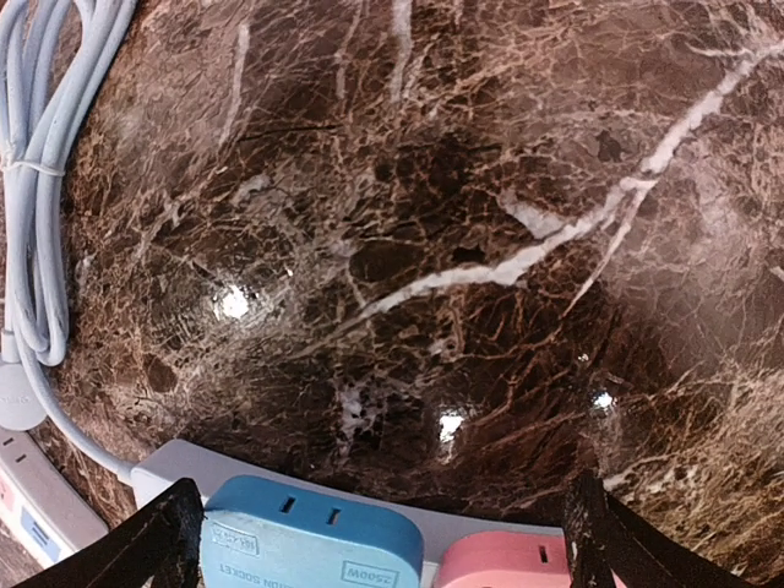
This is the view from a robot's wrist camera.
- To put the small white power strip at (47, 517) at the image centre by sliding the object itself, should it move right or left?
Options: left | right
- right
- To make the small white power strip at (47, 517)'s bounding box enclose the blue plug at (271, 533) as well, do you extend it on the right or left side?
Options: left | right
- right
